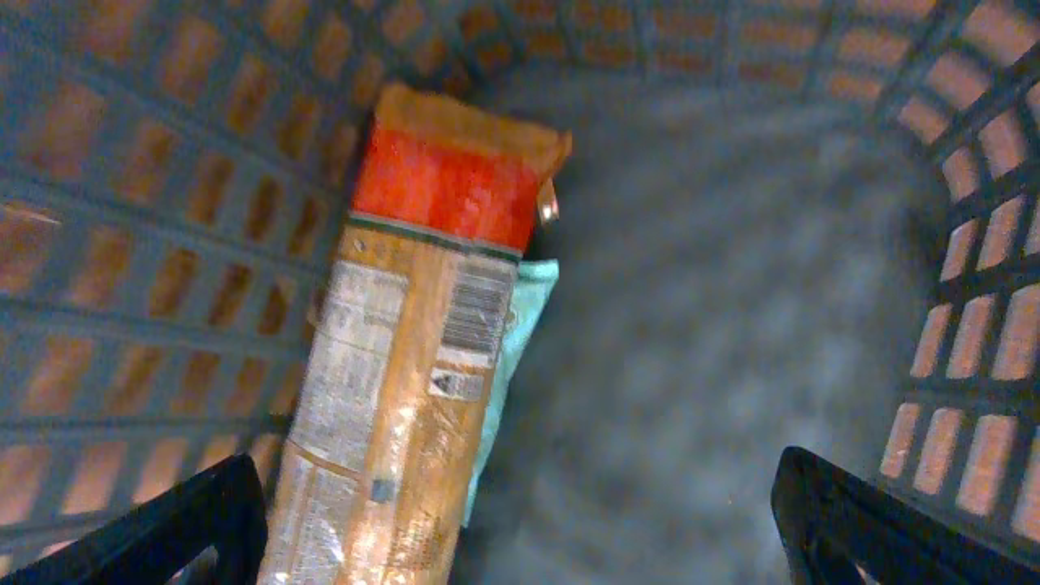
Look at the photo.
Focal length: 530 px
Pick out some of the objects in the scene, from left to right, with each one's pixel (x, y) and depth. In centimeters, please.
gray plastic basket: [176, 179], 17.8 cm
teal plastic packet: [535, 280], 24.2 cm

